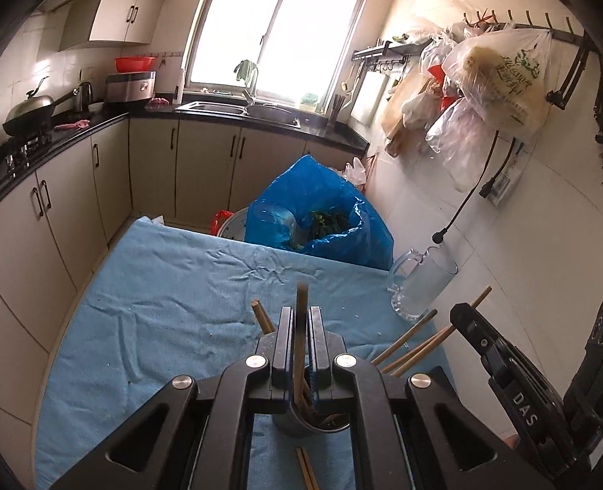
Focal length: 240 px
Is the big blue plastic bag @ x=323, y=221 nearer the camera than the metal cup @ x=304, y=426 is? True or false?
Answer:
false
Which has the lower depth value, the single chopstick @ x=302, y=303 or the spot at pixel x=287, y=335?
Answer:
the spot at pixel x=287, y=335
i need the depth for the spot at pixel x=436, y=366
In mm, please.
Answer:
384 millimetres
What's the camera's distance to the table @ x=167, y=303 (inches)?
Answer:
13.3 inches
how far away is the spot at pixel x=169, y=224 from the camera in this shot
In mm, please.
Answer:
1471 millimetres
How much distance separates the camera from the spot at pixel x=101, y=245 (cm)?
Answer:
105.9 centimetres
